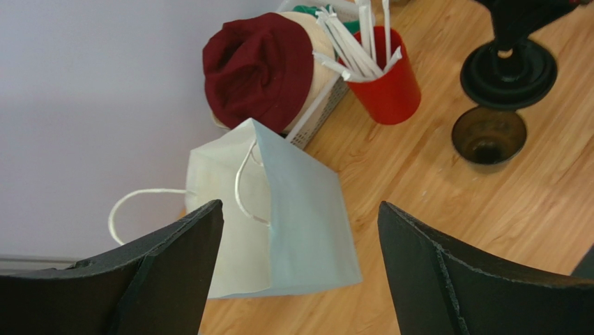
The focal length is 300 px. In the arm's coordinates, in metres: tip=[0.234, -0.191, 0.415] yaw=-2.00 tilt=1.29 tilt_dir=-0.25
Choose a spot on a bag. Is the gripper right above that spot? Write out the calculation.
Bag: at (287, 255)
Spot straight below the gripper: (431, 261)
Offset right in the picture ~ -0.121 m
Offset up in the picture ~ -0.005 m
Picture right, in the arm's axes = (cos(yaw), sin(yaw)) = (cos(-2.00), sin(-2.00)) = (-0.416, -0.909)
Picture up, in the arm's axes = (-sin(yaw), cos(yaw)) = (0.909, -0.416)
Move = offset right * picture right + offset up * picture up = -0.121 * (-0.416, -0.909) + (-0.005) * (0.909, -0.416) = (0.046, 0.112) m
New position = tip + move = (0.234, -0.191) + (0.046, 0.112) = (0.280, -0.079) m
Length of the move = sqrt(0.046**2 + 0.112**2) = 0.121 m
Lined up (within 0.02 m)? 0.121 >= 0.02, so no
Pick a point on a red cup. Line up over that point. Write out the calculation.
Red cup: at (388, 95)
Spot straight below the gripper: (431, 261)
Offset right in the picture ~ -0.015 m
Offset up in the picture ~ 0.252 m
Picture right, in the arm's axes = (cos(yaw), sin(yaw)) = (cos(-2.00), sin(-2.00)) = (-0.416, -0.909)
Picture up, in the arm's axes = (-sin(yaw), cos(yaw)) = (0.909, -0.416)
Move = offset right * picture right + offset up * picture up = -0.015 * (-0.416, -0.909) + 0.252 * (0.909, -0.416) = (0.235, -0.091) m
New position = tip + move = (0.234, -0.191) + (0.235, -0.091) = (0.469, -0.282) m
Length of the move = sqrt(0.235**2 + (-0.091)**2) = 0.252 m
Lined up before moving (within 0.02 m)? 0.252 >= 0.02, so no
